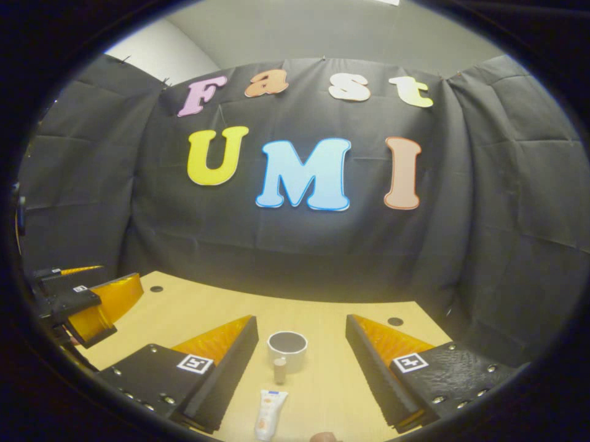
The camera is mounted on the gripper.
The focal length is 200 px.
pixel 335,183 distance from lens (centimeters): 70.4
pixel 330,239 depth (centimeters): 69.9
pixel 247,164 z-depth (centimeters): 78.1
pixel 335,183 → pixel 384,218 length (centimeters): 23.0
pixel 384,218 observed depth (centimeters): 66.9
